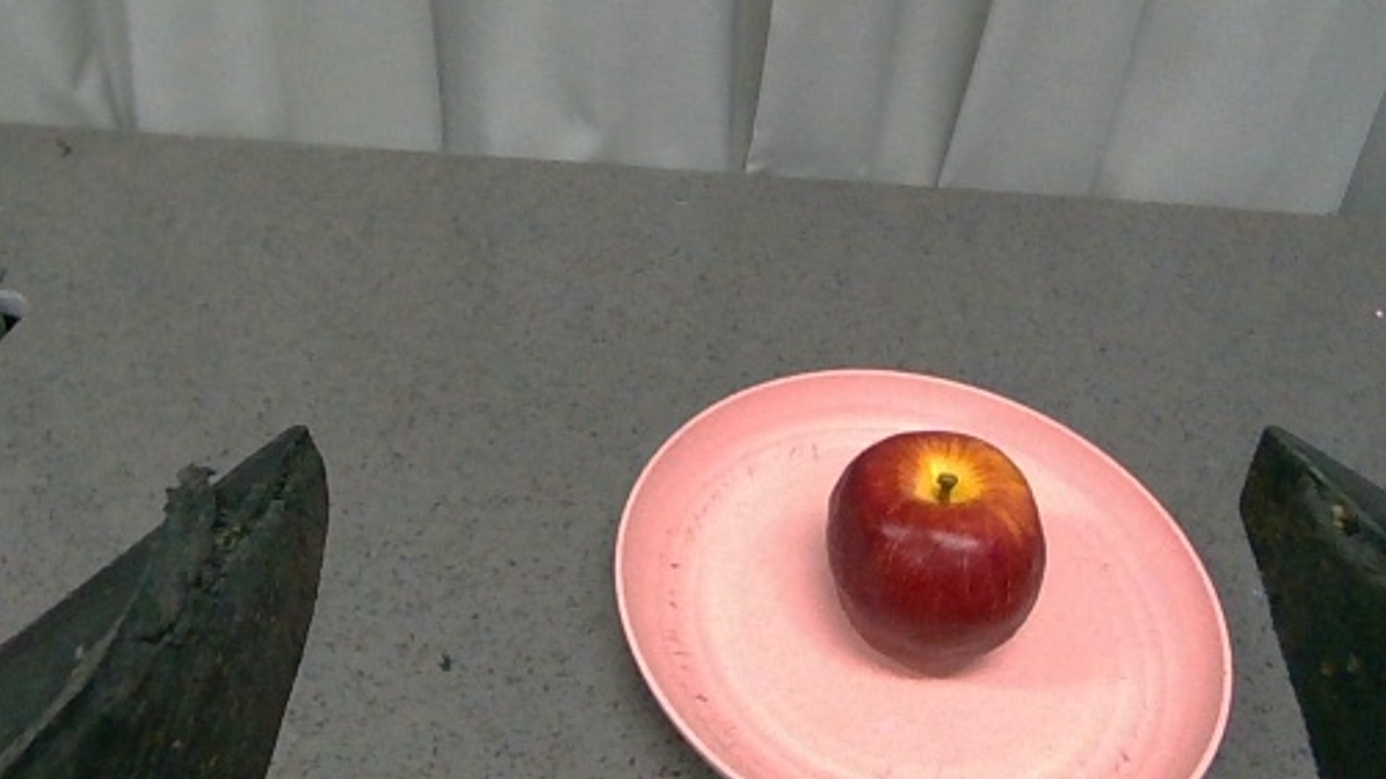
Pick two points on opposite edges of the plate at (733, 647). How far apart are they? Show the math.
Physical span ≈ 22.0 cm
Opposite edges: (631, 499), (1215, 749)
Span in the image = √((1215 − 631)² + (749 − 499)²) = 635 px
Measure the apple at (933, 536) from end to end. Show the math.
Physical span ≈ 8.0 cm
Opposite edges: (899, 433), (973, 656)
Span in the image = √((973 − 899)² + (656 − 433)²) = 235 px
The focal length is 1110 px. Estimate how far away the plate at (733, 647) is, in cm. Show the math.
Depth = focal length × physical span ÷ span in the image = 1110 × 22.0 ÷ 635 = 38.5 cm
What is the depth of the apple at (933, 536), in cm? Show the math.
Depth = focal length × physical span ÷ span in the image = 1110 × 8.0 ÷ 235 = 37.8 cm
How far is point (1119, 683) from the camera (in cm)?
39.8
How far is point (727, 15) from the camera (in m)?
0.665
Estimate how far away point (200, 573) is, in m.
0.077
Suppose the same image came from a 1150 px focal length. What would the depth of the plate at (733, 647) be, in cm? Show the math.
Depth = focal length × physical span ÷ span in the image = 1150 × 22.0 ÷ 635 = 39.8 cm
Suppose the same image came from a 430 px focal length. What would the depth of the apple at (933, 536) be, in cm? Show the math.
Depth = focal length × physical span ÷ span in the image = 430 × 8.0 ÷ 235 = 14.6 cm
